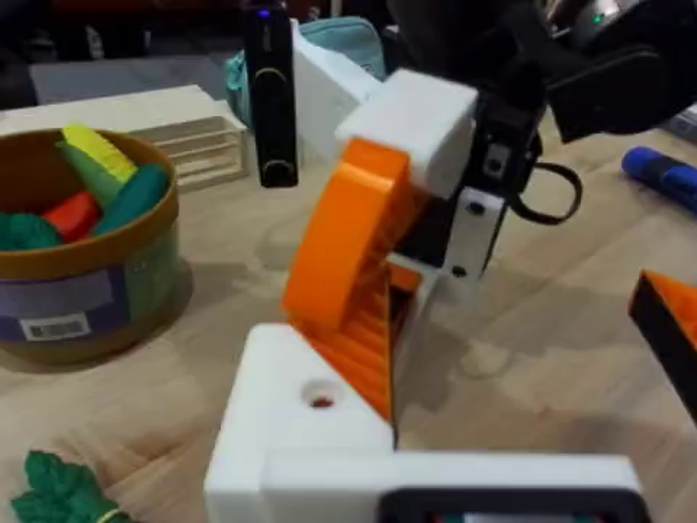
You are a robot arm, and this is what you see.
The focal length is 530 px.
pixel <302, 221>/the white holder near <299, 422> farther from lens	pixel <302, 221>
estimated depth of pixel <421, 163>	146 millimeters
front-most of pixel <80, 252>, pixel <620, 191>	pixel <80, 252>
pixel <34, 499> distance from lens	262 millimeters
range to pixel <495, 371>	364 millimeters
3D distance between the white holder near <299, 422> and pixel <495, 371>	291 millimeters
